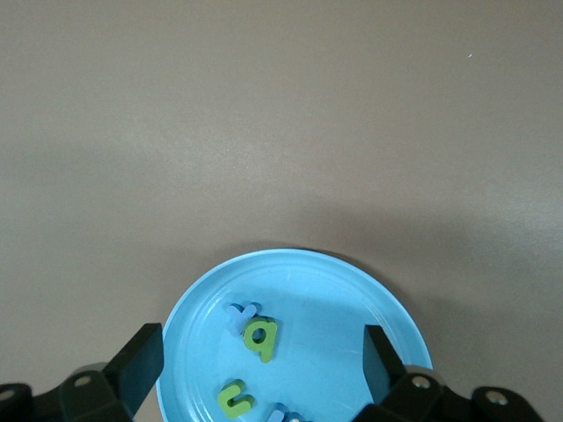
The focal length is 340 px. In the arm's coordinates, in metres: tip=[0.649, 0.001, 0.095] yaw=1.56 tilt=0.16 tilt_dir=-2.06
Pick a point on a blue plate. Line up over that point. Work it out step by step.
Blue plate: at (321, 301)
Spot straight below the gripper: (289, 294)
Offset right in the picture ≈ 0.024 m
Offset up in the picture ≈ -0.005 m
Picture right, in the arm's axes = (cos(yaw), sin(yaw)) = (cos(1.56), sin(1.56)) = (0.011, 1.000)
Picture up, in the arm's axes = (-sin(yaw), cos(yaw)) = (-1.000, 0.011)
Move = offset right × picture right + offset up × picture up = 0.024 × (0.011, 1.000) + (-0.005) × (-1.000, 0.011) = (0.005, 0.024) m
Goal = tip + move = (0.649, 0.001) + (0.005, 0.024) = (0.654, 0.025) m
Distance to move = √(0.005² + 0.024²) = 0.025 m
Already lined up (within 0.02 m)? 0.025 ≥ 0.02, so no
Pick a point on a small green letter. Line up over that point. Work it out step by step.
Small green letter: at (260, 342)
Spot straight below the gripper: (289, 294)
Offset right in the picture ≈ -0.021 m
Offset up in the picture ≈ -0.033 m
Picture right, in the arm's axes = (cos(yaw), sin(yaw)) = (cos(1.56), sin(1.56)) = (0.011, 1.000)
Picture up, in the arm's axes = (-sin(yaw), cos(yaw)) = (-1.000, 0.011)
Move = offset right × picture right + offset up × picture up = -0.021 × (0.011, 1.000) + (-0.033) × (-1.000, 0.011) = (0.033, -0.021) m
Goal = tip + move = (0.649, 0.001) + (0.033, -0.021) = (0.682, -0.020) m
Distance to move = √(0.033² + (-0.021)²) = 0.039 m
Already lined up (within 0.02 m)? 0.039 ≥ 0.02, so no
